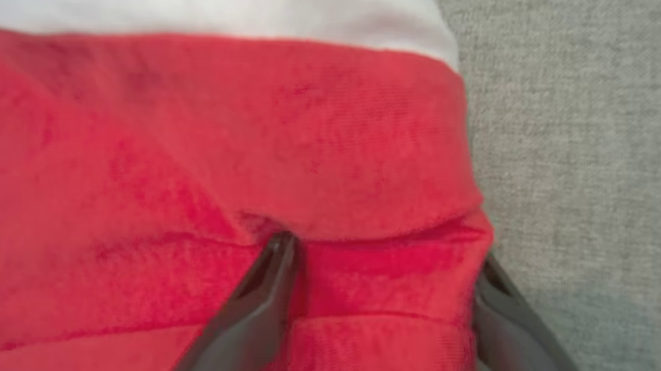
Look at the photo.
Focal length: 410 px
Query: How much depth separates the spot at pixel (653, 336) from the spot at pixel (621, 7)?
Result: 21mm
Query: How far from the camera would you say the spot at pixel (598, 121) is?
Result: 91mm
Query: What's the distance from my viewpoint to the spot at pixel (535, 254)?
Result: 88mm
Query: How far is the spot at pixel (653, 336) located from the spot at pixel (621, 7)?
Result: 79mm
Query: The spot at pixel (561, 327) is how far from the camera?
Result: 83mm
Query: Please tell me the depth of the spot at pixel (655, 78) as seen from the camera.
Result: 90mm
Query: How far from the camera would you say the spot at pixel (228, 364) is?
Result: 70mm
